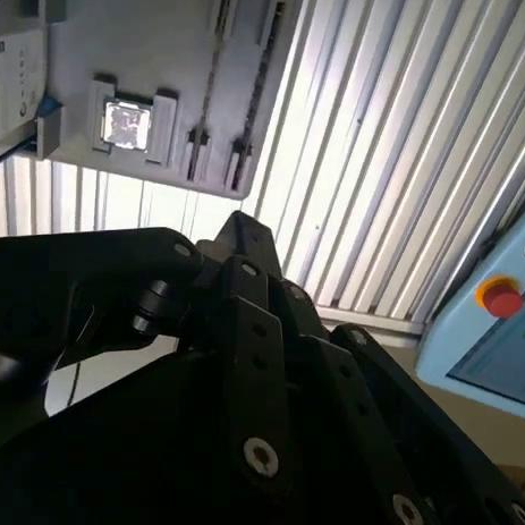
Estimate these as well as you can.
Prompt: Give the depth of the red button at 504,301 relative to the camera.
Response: 38.2 cm.

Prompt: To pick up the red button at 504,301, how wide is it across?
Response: 2.8 cm.

